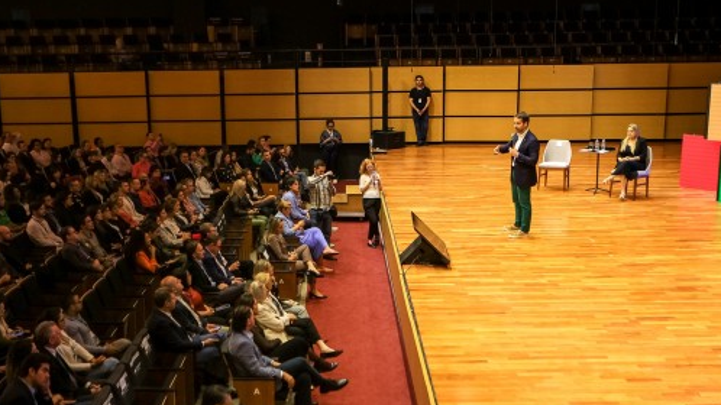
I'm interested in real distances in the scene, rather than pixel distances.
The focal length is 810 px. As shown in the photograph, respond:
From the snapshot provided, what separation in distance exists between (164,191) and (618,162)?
21.7 ft

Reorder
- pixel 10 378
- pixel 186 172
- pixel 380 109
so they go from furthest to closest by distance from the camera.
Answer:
pixel 380 109
pixel 186 172
pixel 10 378

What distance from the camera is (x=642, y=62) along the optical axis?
1596 centimetres

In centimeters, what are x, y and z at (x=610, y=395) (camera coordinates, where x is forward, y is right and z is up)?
(520, 161, -125)

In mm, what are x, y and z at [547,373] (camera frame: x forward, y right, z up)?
(5512, 1280, -1171)

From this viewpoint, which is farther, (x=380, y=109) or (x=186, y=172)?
(x=380, y=109)

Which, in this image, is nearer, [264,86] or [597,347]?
[597,347]

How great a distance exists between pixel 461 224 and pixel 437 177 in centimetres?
307

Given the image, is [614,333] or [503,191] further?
[503,191]

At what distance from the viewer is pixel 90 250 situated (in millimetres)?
8645

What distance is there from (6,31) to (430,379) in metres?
16.5

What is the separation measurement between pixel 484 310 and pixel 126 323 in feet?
10.2

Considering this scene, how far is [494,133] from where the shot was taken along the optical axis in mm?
15788

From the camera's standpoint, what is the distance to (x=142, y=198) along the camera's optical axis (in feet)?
37.7

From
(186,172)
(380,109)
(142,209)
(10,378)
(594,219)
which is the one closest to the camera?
(10,378)

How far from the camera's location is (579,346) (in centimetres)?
595

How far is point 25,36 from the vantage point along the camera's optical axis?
718 inches

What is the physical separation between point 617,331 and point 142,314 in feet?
13.8

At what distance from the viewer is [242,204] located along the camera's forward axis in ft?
37.2

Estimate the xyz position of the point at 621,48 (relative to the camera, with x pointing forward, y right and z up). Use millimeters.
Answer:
(17432, 5617, 3312)

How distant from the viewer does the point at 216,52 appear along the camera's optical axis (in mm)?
16801

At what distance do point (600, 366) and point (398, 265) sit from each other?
2.70m

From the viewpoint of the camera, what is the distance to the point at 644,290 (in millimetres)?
7139
